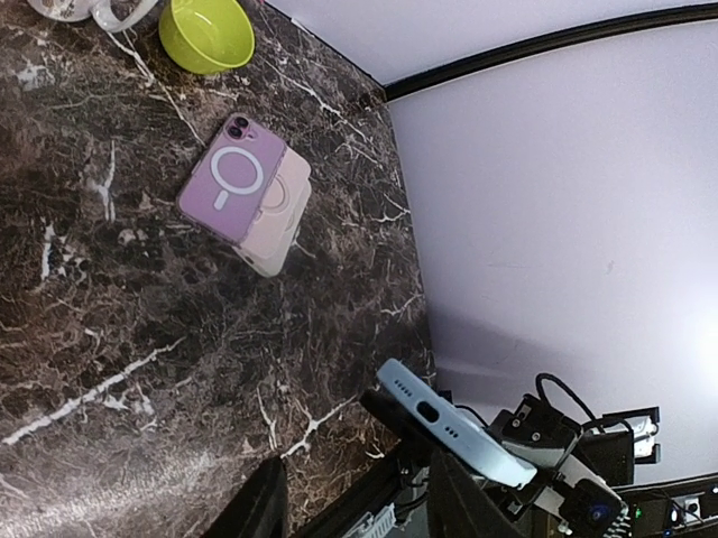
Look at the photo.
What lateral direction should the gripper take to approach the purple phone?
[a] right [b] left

b

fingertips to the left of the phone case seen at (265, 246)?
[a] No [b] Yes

a

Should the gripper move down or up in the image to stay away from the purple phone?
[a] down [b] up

a

